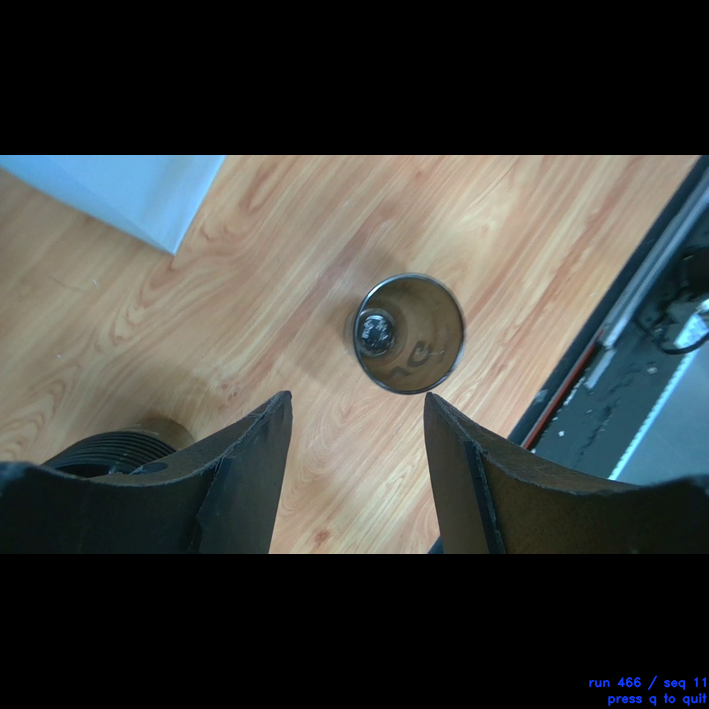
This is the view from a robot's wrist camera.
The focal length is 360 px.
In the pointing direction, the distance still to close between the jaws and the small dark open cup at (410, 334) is 16.2 centimeters.
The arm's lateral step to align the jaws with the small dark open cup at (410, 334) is 4.9 centimeters to the right.
